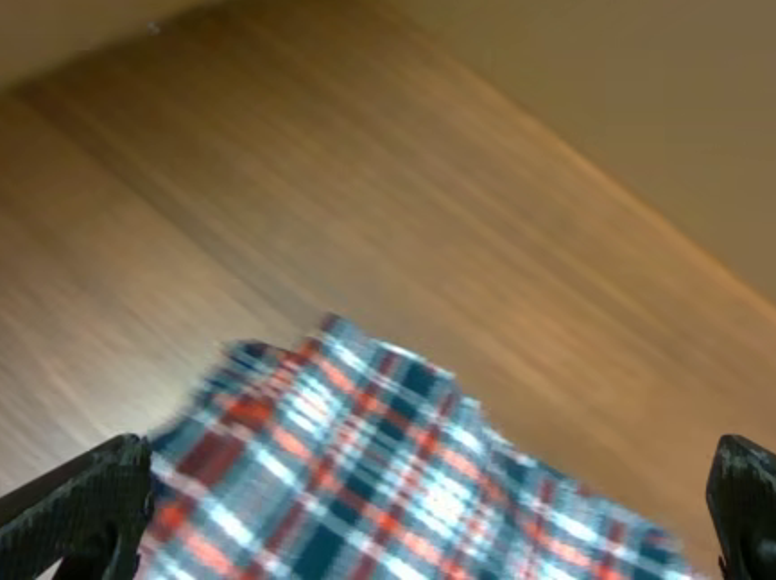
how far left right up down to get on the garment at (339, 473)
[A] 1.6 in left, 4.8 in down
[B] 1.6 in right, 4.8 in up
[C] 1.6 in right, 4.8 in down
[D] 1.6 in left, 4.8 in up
A
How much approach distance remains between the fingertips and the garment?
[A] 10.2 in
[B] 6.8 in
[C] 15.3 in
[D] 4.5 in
D
